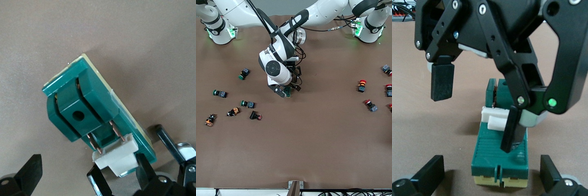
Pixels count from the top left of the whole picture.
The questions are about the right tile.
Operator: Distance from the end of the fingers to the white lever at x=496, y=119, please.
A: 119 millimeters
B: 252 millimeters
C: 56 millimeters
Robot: C
